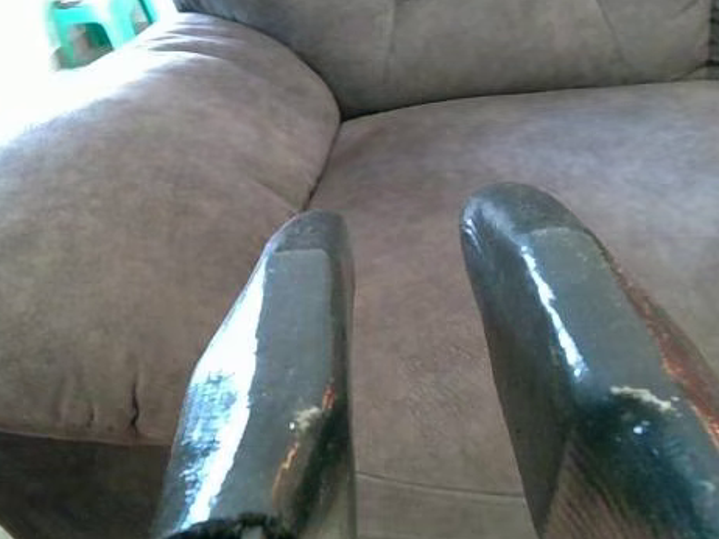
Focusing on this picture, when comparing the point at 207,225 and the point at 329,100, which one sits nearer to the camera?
the point at 207,225

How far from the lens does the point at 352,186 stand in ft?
1.897

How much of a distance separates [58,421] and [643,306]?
1.121 feet

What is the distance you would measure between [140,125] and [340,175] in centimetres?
20.4

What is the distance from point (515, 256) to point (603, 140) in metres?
0.536

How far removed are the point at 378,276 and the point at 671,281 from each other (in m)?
0.195

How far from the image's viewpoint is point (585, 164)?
0.528 m

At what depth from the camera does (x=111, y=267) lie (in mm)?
357

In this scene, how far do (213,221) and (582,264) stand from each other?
381 millimetres

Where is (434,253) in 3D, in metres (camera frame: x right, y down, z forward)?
(0.055, -0.013, 0.465)

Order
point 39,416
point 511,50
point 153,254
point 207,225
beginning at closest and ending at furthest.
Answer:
point 39,416
point 153,254
point 207,225
point 511,50

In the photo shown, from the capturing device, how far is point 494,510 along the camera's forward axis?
1.255 ft

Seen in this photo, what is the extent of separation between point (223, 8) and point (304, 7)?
10.2 cm

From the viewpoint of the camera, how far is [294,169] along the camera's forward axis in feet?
1.865

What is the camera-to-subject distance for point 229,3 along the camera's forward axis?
2.383 feet

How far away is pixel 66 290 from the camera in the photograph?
33.9 centimetres

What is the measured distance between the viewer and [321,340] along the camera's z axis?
62 mm

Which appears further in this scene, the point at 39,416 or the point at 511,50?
the point at 511,50

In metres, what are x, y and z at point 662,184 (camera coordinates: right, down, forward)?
(0.235, -0.067, 0.490)

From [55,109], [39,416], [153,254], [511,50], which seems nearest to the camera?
[39,416]

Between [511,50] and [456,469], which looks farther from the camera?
[511,50]

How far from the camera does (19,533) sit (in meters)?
0.506

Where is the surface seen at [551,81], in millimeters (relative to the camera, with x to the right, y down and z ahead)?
(221, -217, 718)
